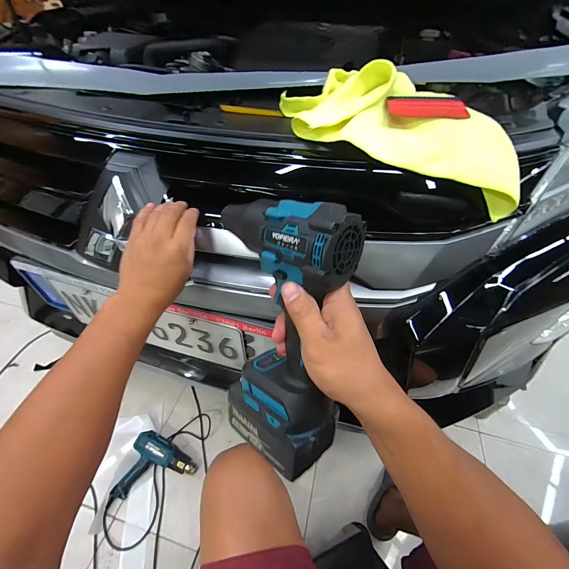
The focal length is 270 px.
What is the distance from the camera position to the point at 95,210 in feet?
1.278

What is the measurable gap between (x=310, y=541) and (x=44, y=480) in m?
0.905

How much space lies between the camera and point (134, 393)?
3.829 ft

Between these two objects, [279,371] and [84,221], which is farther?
[84,221]

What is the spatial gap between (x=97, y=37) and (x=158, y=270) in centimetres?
111.4

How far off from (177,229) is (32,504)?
27.2 cm

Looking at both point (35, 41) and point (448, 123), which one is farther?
point (35, 41)

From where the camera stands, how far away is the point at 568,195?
40.3 cm

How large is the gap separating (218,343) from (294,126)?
0.356m

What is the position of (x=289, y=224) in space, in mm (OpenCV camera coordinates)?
(4, -49, 222)

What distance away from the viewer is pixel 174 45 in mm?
708

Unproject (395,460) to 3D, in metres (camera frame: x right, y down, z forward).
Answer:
(0.093, 0.148, 0.228)

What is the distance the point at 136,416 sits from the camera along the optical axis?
1.046m

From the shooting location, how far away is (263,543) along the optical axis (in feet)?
1.339

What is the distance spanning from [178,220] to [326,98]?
28.9 centimetres

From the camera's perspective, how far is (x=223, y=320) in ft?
1.397

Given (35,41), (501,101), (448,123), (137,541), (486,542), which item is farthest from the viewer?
(137,541)

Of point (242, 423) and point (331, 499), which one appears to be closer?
point (242, 423)

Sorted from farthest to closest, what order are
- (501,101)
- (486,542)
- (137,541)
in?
(137,541) → (501,101) → (486,542)

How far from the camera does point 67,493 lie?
0.231 metres

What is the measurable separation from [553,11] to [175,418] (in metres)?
1.884

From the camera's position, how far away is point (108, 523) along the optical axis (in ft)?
2.823

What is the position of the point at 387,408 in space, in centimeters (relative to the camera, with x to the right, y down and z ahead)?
(7.9, 9.5, 20.8)
